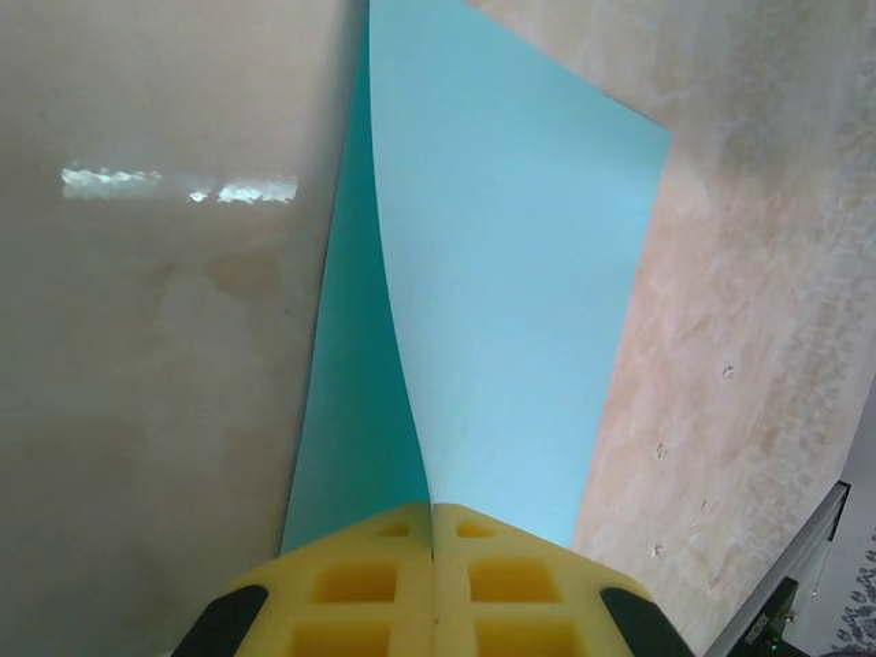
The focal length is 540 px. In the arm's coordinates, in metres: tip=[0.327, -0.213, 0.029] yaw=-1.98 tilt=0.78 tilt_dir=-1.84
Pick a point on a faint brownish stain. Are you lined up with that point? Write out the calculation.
Faint brownish stain: at (244, 274)
Going straight down, the gripper lands at: (386, 496)
Offset right in the image ≈ -0.023 m
Offset up in the image ≈ 0.047 m
Image right, in the arm's axes = (cos(yaw), sin(yaw)) = (cos(-1.98), sin(-1.98)) = (-0.398, -0.917)
Image up, in the arm's axes = (-sin(yaw), cos(yaw)) = (0.917, -0.398)
Move = offset right × image right + offset up × image up = -0.023 × (-0.398, -0.917) + 0.047 × (0.917, -0.398) = (0.052, 0.002) m
Target = tip + move = (0.327, -0.213) + (0.052, 0.002) = (0.379, -0.211) m
Distance to move = √(0.052² + 0.002²) = 0.052 m
Lined up (within 0.02 m)? 0.052 ≥ 0.02, so no
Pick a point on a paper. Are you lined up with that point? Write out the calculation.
Paper: at (518, 178)
Going straight down, the gripper lands at: (386, 496)
Offset right in the image ≈ 0.034 m
Offset up in the image ≈ 0.056 m
Image right, in the arm's axes = (cos(yaw), sin(yaw)) = (cos(-1.98), sin(-1.98)) = (-0.398, -0.917)
Image up, in the arm's axes = (-sin(yaw), cos(yaw)) = (0.917, -0.398)
Move = offset right × image right + offset up × image up = 0.034 × (-0.398, -0.917) + 0.056 × (0.917, -0.398) = (0.038, -0.053) m
Target = tip + move = (0.327, -0.213) + (0.038, -0.053) = (0.365, -0.266) m
Distance to move = √(0.038² + (-0.053)²) = 0.065 m
Lined up (within 0.02 m)? 0.065 ≥ 0.02, so no
